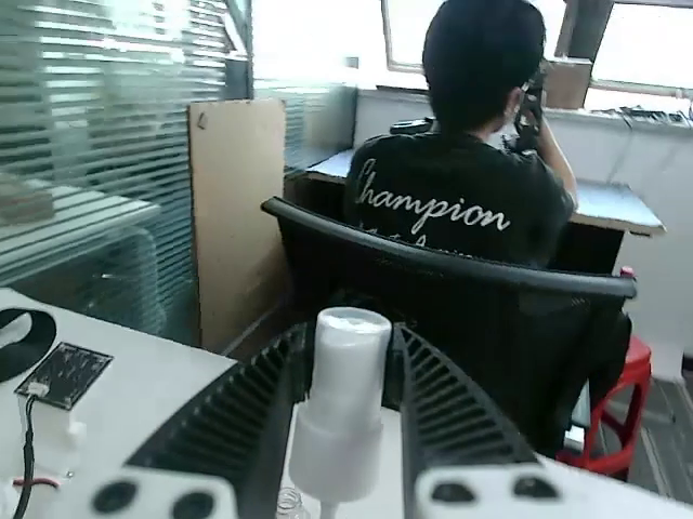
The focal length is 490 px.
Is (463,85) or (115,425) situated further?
(463,85)

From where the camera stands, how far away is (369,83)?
82.82 inches

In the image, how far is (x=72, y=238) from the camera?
849 mm

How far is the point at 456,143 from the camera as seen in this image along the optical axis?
787 mm

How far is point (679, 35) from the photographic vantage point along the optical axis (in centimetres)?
177.6

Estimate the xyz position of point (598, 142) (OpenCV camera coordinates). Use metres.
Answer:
(0.968, -0.412, 1.856)

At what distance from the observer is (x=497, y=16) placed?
28.05 inches

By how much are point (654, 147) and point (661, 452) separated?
1.054m

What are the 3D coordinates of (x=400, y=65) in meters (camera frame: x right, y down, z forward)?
(0.249, -0.778, 2.057)

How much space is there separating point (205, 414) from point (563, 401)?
65.3 cm

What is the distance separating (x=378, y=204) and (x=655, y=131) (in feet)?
4.891

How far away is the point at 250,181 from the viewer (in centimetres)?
127.6

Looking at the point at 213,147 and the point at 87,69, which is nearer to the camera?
the point at 87,69

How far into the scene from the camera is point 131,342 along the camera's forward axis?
0.649 meters

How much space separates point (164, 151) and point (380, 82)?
4.309ft

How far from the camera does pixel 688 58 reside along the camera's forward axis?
1.791 meters
